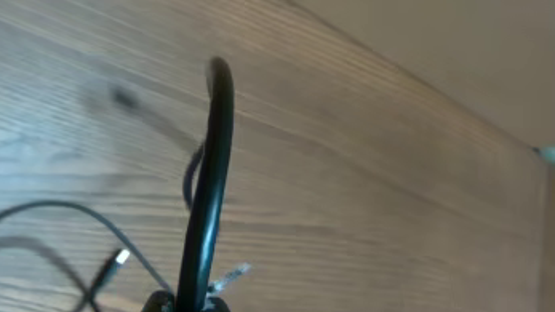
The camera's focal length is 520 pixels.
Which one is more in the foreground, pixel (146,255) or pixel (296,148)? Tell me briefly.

Pixel (146,255) is the nearer one.

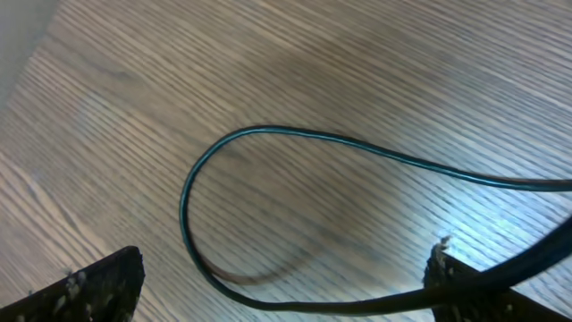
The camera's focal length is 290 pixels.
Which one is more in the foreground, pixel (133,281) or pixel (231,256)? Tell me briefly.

Pixel (133,281) is the nearer one.

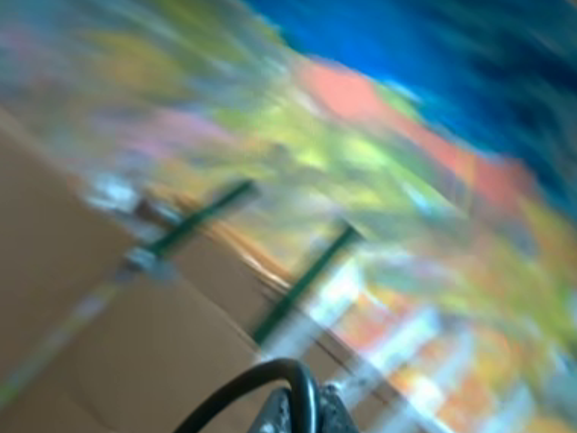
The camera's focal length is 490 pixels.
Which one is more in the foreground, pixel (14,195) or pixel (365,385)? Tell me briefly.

Pixel (14,195) is the nearer one.

